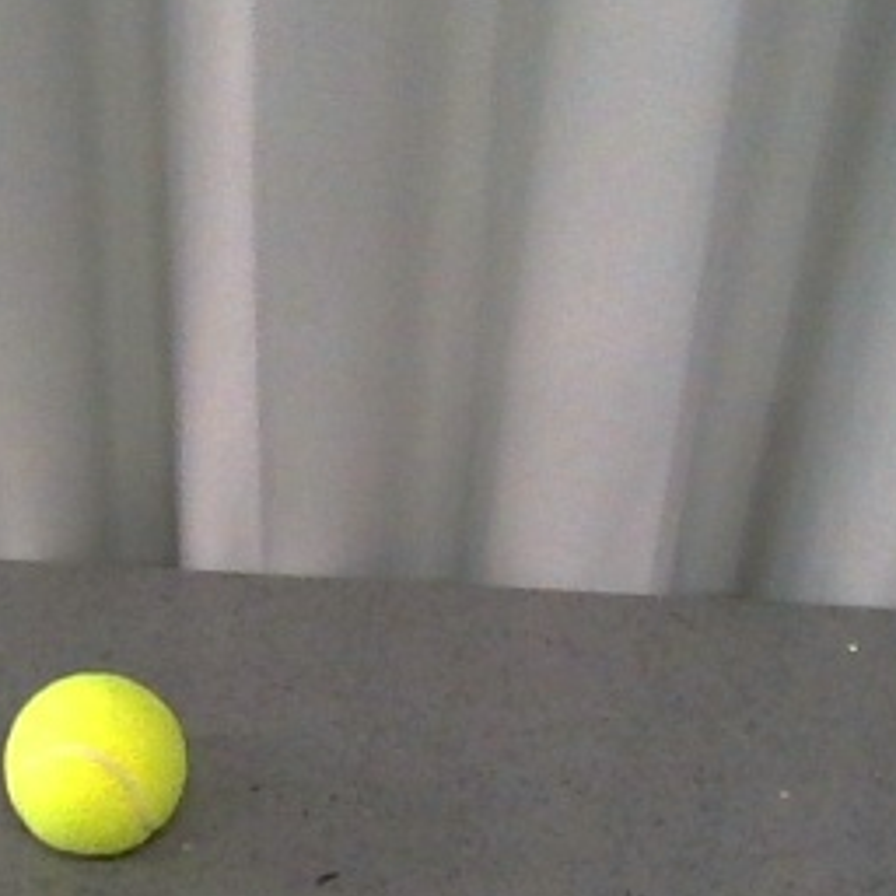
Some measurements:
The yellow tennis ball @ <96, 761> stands 62 mm high.
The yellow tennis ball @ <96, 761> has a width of 65 mm.
